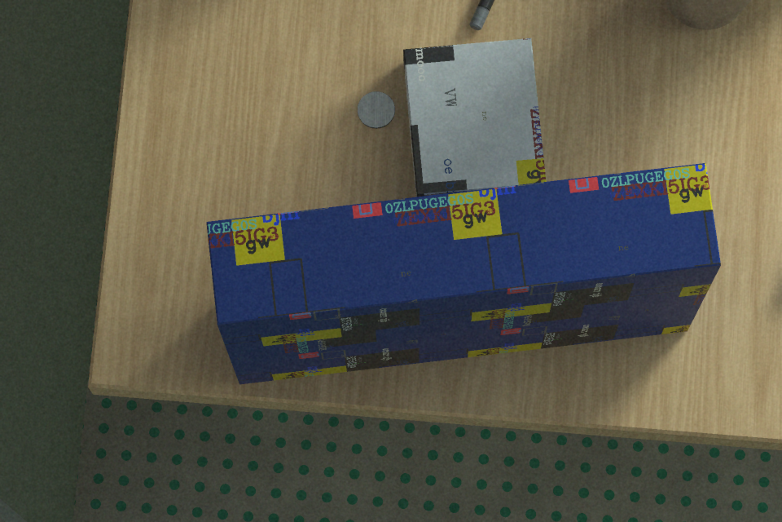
the point at (0, 364) camera distance: 202 cm
depth of the point at (526, 299): 143 cm
Euclidean the point at (354, 357)–the coin at pixel (375, 109): 16 cm
the coin at pixel (375, 109) depth estimate: 161 cm
depth to the box at pixel (473, 117): 158 cm
straight-line distance the point at (393, 118) to the box at pixel (473, 117): 5 cm
the point at (529, 51) depth: 159 cm
distance camera to the point at (393, 118): 161 cm
